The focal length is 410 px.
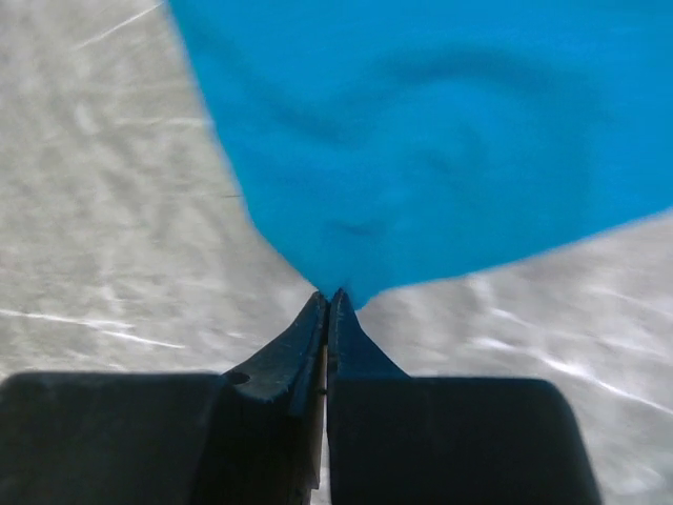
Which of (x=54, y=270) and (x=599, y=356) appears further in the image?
(x=599, y=356)

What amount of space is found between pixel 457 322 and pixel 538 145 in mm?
77

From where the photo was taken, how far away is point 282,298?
0.544ft

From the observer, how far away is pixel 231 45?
0.413ft

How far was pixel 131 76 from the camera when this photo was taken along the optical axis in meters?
0.13

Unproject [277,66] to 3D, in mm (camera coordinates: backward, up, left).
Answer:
(-130, 58, 21)

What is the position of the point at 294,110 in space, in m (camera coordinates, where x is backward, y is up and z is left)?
(-0.136, 0.046, 0.016)

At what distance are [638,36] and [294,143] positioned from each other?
0.12 meters

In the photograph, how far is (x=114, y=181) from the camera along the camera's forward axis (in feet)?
0.47

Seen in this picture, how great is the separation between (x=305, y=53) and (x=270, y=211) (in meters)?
0.05

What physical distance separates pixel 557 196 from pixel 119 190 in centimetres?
15.9

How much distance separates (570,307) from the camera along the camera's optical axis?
17.7 centimetres

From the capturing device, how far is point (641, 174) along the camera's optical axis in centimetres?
15.2

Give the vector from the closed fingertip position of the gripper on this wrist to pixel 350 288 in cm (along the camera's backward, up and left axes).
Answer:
(-1.6, 0.3, -0.8)

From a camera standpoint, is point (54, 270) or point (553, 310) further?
point (553, 310)

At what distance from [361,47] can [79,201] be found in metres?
0.11

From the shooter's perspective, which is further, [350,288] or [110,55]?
[350,288]

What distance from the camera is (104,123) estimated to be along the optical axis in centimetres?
13.4

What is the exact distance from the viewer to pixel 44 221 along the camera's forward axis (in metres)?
0.15

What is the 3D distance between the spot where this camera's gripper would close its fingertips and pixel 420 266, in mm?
40

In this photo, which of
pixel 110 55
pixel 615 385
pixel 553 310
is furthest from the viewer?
pixel 615 385

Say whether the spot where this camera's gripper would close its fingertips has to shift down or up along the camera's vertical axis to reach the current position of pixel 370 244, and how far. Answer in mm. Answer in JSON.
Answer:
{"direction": "up", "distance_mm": 21}

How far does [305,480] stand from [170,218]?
10.8 centimetres

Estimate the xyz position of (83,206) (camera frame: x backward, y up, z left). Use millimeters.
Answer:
(-145, 15, 92)

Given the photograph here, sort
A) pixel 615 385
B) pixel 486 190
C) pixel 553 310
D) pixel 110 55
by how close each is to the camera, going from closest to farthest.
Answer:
pixel 110 55, pixel 486 190, pixel 553 310, pixel 615 385

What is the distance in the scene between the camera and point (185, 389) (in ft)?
0.11

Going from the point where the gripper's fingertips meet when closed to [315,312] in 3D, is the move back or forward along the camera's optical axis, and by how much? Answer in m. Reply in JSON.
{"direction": "back", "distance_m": 0.029}
